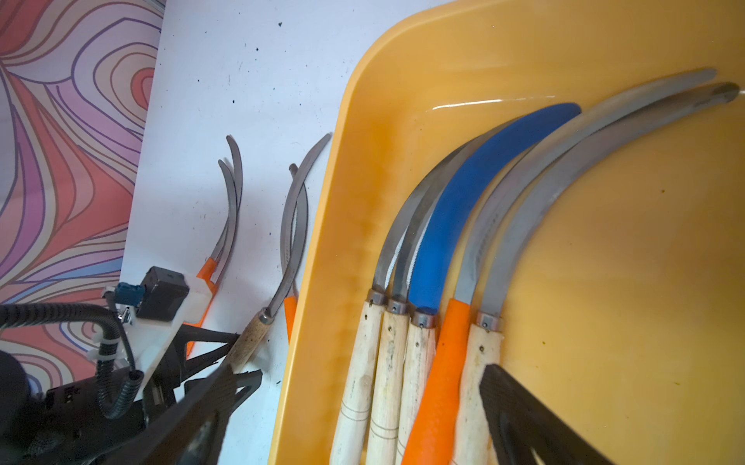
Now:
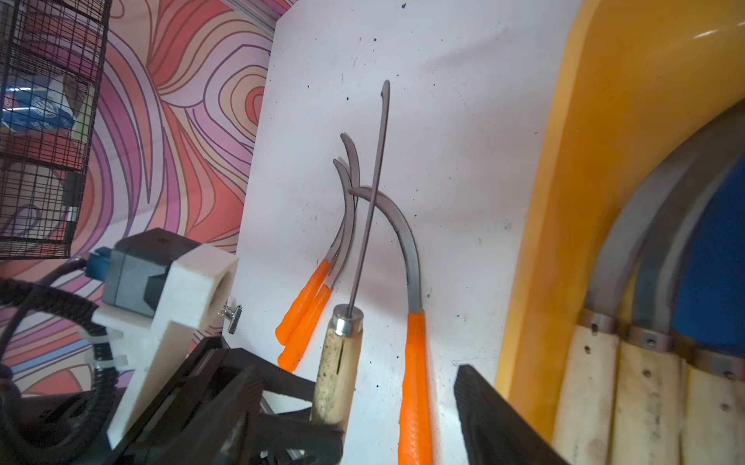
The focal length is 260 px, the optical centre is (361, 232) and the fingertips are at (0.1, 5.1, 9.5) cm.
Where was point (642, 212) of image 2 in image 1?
[403, 223]
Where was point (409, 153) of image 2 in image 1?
[280, 163]
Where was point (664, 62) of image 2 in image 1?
[422, 119]
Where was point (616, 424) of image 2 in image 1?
[377, 363]
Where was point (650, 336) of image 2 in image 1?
[394, 305]
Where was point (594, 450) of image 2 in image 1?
[363, 382]
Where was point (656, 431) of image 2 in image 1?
[390, 363]
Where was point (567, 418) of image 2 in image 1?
[352, 364]
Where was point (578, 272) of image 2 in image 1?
[370, 264]
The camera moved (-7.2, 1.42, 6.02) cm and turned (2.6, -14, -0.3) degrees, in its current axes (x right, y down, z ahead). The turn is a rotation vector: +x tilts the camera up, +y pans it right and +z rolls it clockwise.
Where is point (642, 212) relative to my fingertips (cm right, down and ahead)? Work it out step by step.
Match in image 1: (403, 223)
Lens distortion: small
Corrected for the turn = (403, 223) rotated by (-2.6, 14, 0.3) degrees = (472, 235)
Disparity in x = 472 - 642 = -170 px
Pixels from centre = 472 - 361 = 111 px
Depth = (focal length * move right - pixels from centre * move ahead) / disparity = (260 * (-7.2) - 111 * 6.02) / (-170) = (-1872 - 668.22) / (-170) = -2540.22 / (-170) = 14.9 cm
Right of the camera = (x - centre x) * depth / focal length = (642 - 361) * 14.9 / 260 = 16.1 cm
Down from the camera = (y - centre y) * depth / focal length = (212 - 232) * 14.9 / 260 = -1.1 cm
Offset = (right, down, depth) - fingertips = (16.1, -1.1, 14.9) - (0.1, 5.1, 9.5) = (16.0, -6.2, 5.4) cm
Would closing now pinch that exact spot? no
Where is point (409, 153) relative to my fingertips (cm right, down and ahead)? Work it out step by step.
Match in image 1: (280, 163)
Lens distortion: small
Corrected for the turn = (280, 163) rotated by (-2.6, 14, 0.3) degrees = (347, 178)
Disparity in x = 347 - 409 = -62 px
Pixels from centre = 347 - 361 = -14 px
Depth = (focal length * move right - pixels from centre * move ahead) / disparity = (260 * (-7.2) - (-14) * 6.02) / (-62) = (-1872 - (-84.28)) / (-62) = -1787.72 / (-62) = 28.8 cm
Right of the camera ~ 5.4 cm
Down from the camera ~ -8.2 cm
Offset = (right, down, depth) - fingertips = (5.4, -8.2, 28.8) - (0.1, 5.1, 9.5) = (5.3, -13.3, 19.3) cm
Would closing now pinch that exact spot? no
